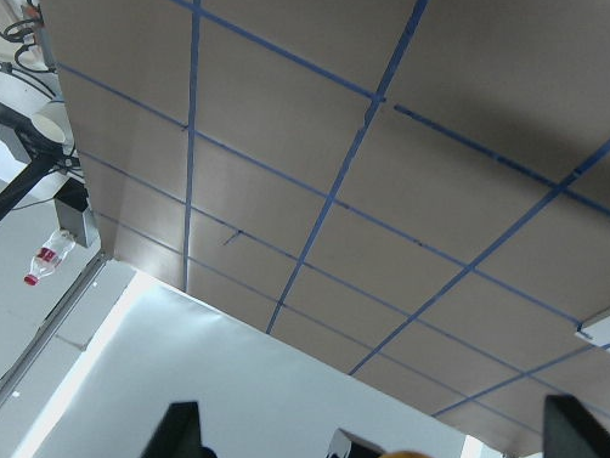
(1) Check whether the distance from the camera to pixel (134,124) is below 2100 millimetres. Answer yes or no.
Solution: Yes.
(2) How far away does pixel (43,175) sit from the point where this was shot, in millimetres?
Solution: 1253 millimetres.
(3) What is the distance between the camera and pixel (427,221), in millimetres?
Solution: 808 millimetres.
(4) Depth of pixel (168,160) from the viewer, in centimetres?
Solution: 97.7 centimetres.
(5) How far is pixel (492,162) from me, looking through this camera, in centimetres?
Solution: 66.2 centimetres.
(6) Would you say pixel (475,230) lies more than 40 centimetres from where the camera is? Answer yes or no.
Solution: Yes.
